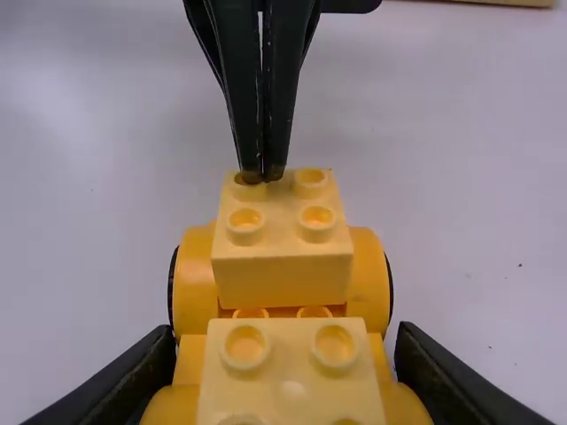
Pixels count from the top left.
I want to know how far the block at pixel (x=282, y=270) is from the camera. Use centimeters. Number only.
7.9
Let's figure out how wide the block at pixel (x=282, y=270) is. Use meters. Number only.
0.032
